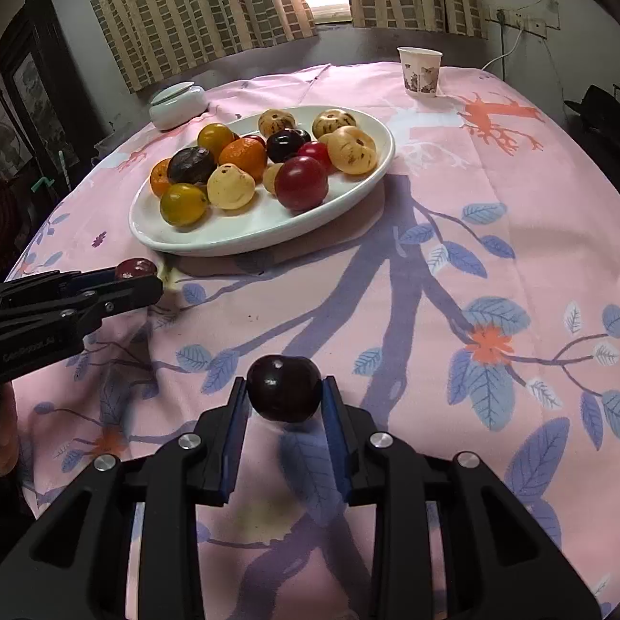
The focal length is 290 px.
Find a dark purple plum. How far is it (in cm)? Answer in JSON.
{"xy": [284, 389], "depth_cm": 10.8}
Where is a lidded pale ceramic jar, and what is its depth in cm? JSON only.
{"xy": [177, 105], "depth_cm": 47.6}
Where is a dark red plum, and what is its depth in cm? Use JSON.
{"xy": [136, 268], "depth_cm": 17.1}
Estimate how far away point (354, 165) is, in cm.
20.2
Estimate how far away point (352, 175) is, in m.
0.223
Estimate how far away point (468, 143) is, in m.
0.229
